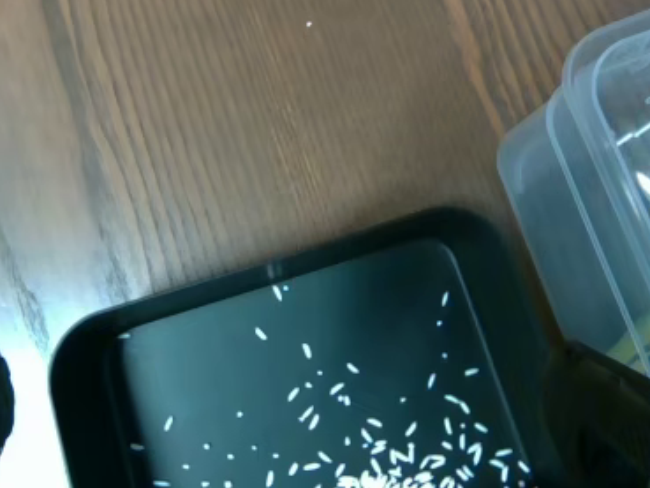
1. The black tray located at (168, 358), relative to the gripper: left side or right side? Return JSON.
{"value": "left"}
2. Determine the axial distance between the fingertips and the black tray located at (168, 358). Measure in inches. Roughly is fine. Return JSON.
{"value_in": 5}
